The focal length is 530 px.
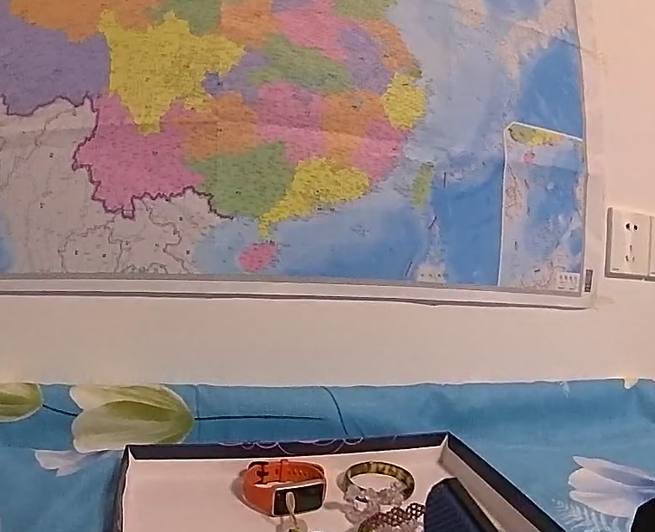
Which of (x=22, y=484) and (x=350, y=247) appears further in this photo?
(x=350, y=247)

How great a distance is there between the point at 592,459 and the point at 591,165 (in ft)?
1.163

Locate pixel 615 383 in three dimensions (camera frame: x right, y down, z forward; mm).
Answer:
(408, 142, 649)

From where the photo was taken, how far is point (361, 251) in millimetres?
553

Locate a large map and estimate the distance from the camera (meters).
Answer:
(206, 57), 0.494 meters

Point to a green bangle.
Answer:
(380, 476)

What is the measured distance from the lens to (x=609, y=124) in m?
0.628

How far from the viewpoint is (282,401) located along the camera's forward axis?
525 millimetres

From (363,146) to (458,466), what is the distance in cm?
32.4

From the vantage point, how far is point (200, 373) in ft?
1.709

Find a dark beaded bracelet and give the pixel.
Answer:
(391, 529)

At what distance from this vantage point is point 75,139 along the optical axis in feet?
1.549

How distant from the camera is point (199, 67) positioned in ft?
1.619

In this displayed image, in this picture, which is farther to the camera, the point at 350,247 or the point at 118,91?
the point at 350,247

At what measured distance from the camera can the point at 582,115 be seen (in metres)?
0.615

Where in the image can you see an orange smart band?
(283, 484)

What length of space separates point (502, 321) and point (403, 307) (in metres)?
0.132

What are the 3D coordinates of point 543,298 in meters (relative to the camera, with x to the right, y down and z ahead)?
(0.269, 0.032, 0.618)

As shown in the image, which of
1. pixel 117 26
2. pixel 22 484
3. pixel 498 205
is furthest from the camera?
pixel 498 205

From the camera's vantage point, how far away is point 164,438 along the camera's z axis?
489 mm

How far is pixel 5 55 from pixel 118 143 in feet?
0.530
